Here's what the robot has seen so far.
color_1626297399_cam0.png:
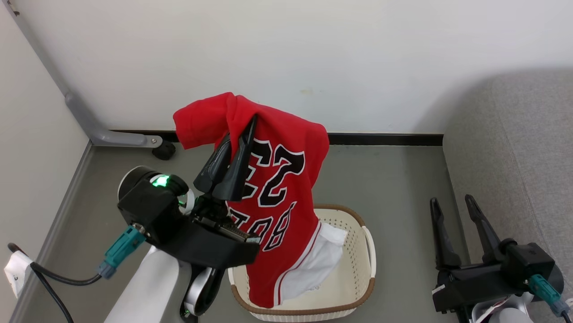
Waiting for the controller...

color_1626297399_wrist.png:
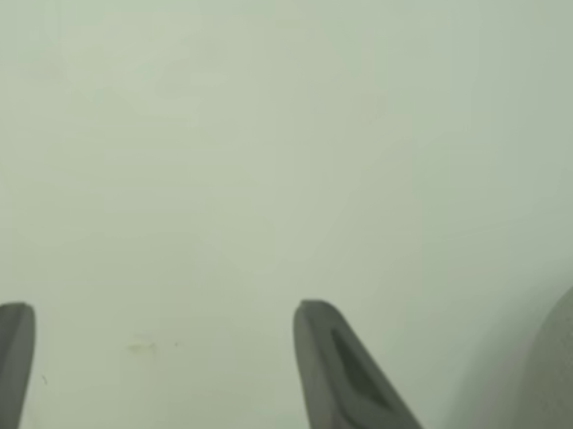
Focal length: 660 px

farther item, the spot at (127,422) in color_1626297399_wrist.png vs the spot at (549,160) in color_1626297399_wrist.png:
The spot at (127,422) in color_1626297399_wrist.png
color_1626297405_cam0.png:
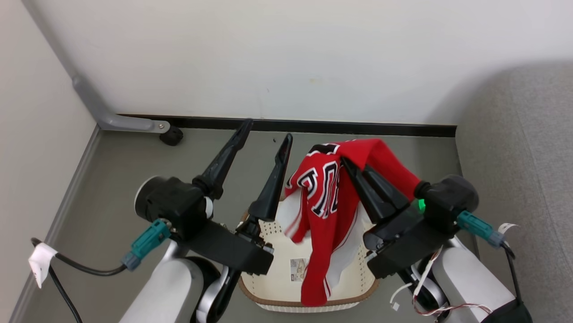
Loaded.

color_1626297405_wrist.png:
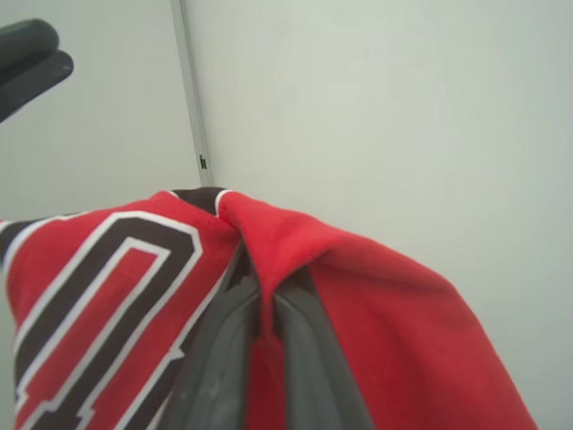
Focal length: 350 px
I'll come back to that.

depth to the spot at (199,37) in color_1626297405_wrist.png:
80 cm
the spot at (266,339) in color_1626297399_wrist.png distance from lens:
66 cm
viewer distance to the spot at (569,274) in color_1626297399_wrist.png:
61 cm
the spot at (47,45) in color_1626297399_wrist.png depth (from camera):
57 cm
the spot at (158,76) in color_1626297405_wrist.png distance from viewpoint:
76 cm
